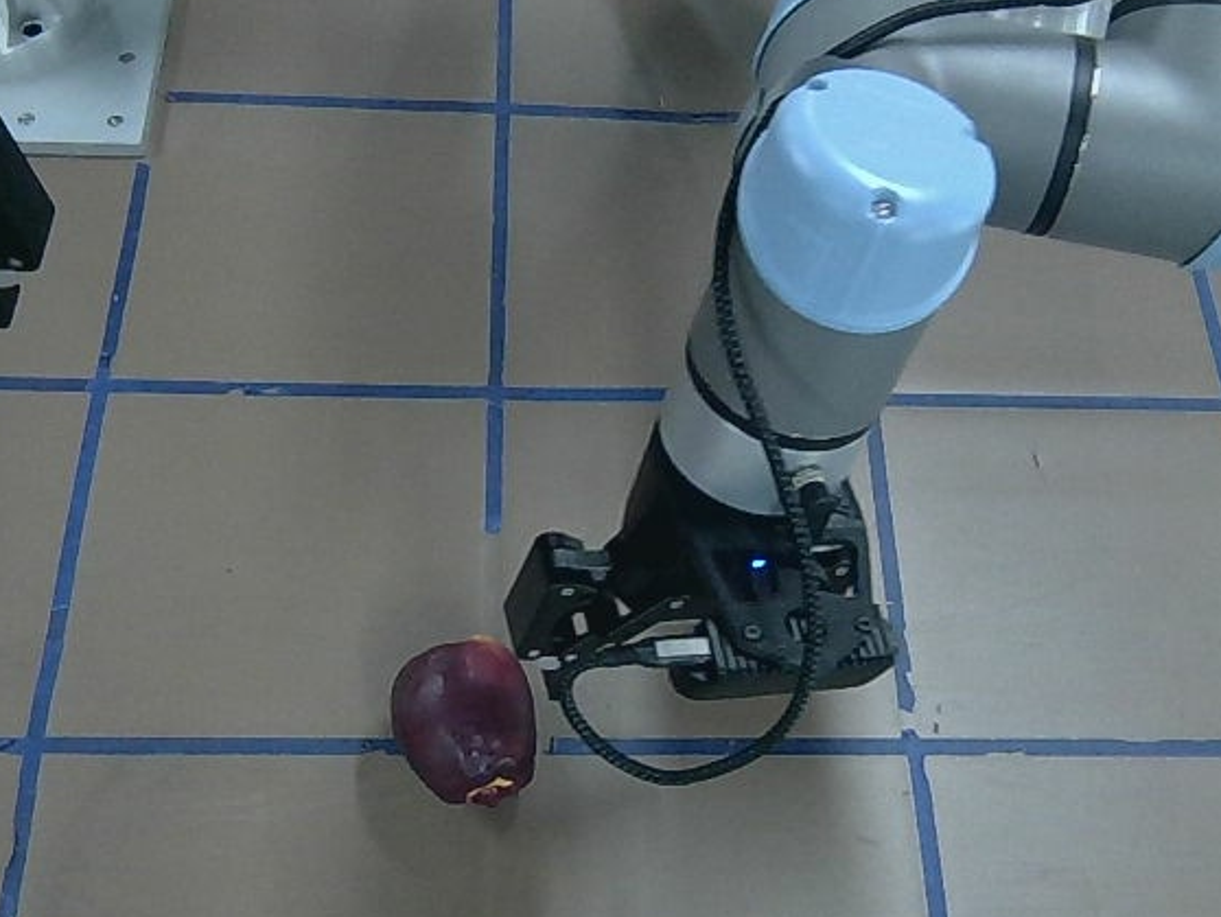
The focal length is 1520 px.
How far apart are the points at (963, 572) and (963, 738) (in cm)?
10.9
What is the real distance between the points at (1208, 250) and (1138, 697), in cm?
39.4
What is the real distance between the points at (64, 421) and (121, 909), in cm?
31.5
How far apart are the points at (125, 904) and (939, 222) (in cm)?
57.2
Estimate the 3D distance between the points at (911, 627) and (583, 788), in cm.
22.1
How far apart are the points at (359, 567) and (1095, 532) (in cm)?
45.0
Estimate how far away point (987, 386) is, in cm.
99.0
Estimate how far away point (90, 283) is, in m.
1.000
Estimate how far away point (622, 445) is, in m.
0.952
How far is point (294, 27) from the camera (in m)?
1.123
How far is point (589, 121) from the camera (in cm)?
109.0
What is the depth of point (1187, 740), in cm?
87.3
